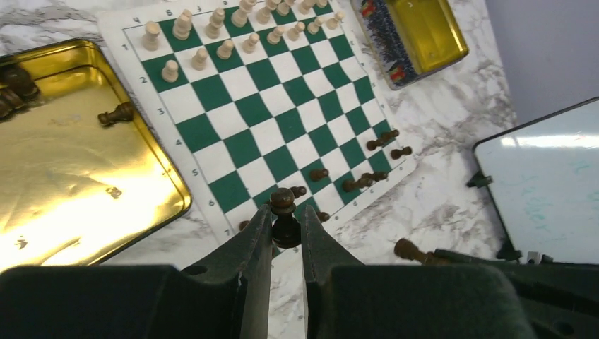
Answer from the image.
distance camera to the spot at pixel (195, 232): 31.9cm
the spot at pixel (429, 306) range from camera: 3.2cm
distance camera to the spot at pixel (148, 106): 31.6cm
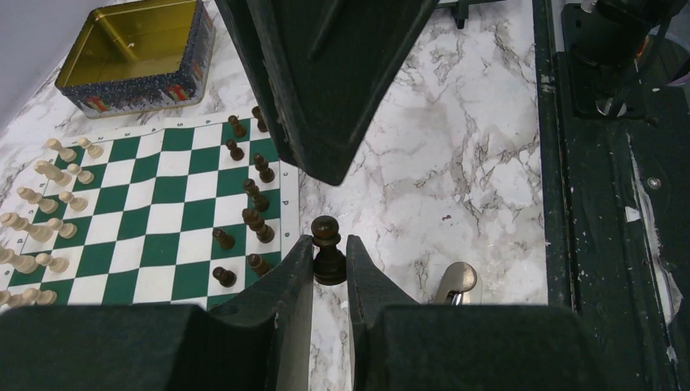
distance camera to the spot at pixel (320, 305): 32.6cm
the spot at pixel (82, 353) range from camera: 3.1cm
distance camera to the spot at pixel (194, 217): 38.4cm
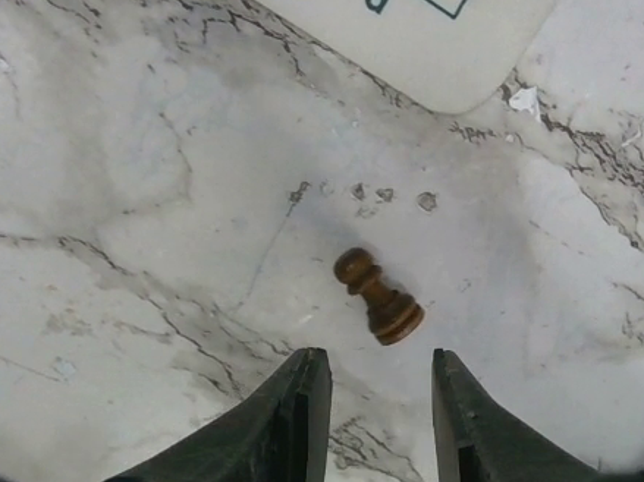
distance camera to the spot at pixel (27, 333): 18.5cm
the spot at pixel (338, 233) range from camera: 17.9cm
distance camera to the spot at pixel (156, 386): 19.2cm
